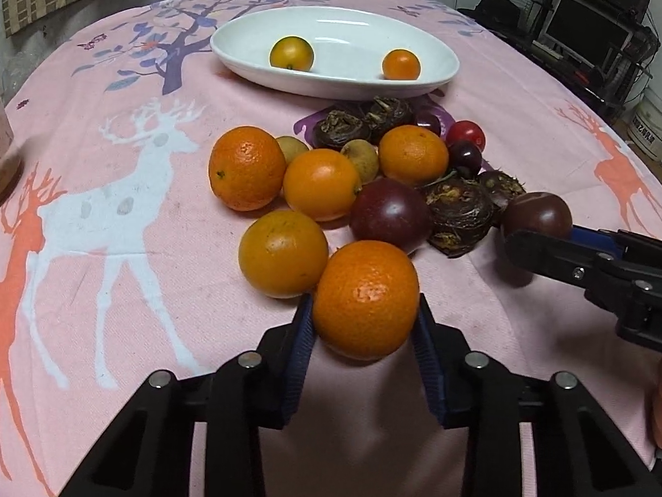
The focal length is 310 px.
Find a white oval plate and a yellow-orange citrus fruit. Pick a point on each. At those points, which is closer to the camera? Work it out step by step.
White oval plate: at (351, 42), depth ≈ 32.4 cm
Yellow-orange citrus fruit: at (365, 309), depth ≈ 9.6 cm
Depths: 9.6 < 32.4
Answer: yellow-orange citrus fruit
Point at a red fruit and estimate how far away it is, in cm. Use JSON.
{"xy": [464, 130], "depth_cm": 20.0}
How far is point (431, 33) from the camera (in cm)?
41.7
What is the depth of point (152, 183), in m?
0.158
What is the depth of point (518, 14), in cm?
95.4
